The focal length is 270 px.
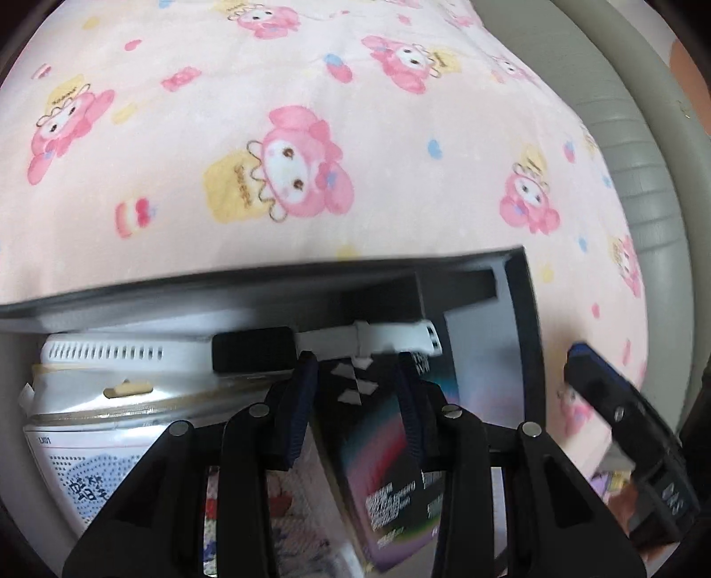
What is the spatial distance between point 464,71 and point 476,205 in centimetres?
14.8

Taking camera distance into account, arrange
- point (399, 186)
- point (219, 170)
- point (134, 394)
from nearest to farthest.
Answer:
1. point (134, 394)
2. point (219, 170)
3. point (399, 186)

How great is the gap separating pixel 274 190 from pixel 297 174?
1.8cm

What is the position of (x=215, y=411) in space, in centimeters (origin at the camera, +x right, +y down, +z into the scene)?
(-6.3, 5.5, 10.6)

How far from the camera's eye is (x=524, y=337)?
0.450ft

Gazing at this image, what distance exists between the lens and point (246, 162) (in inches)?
5.56

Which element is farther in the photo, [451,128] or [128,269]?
[451,128]

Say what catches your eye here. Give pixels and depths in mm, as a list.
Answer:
- pink cartoon-print blanket [311,111]: 158 mm

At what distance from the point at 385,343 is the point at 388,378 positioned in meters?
0.02

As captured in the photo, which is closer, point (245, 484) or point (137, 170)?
point (245, 484)

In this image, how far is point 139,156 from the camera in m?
0.11

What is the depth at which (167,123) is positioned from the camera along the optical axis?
0.12 metres

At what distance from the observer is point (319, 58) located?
0.531ft

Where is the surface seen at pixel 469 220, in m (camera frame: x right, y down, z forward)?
(0.101, -0.061, 0.215)

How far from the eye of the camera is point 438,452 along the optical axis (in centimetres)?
6.4

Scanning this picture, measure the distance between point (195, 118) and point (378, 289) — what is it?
155mm

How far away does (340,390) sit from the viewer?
0.13m

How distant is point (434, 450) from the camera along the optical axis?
0.07 metres
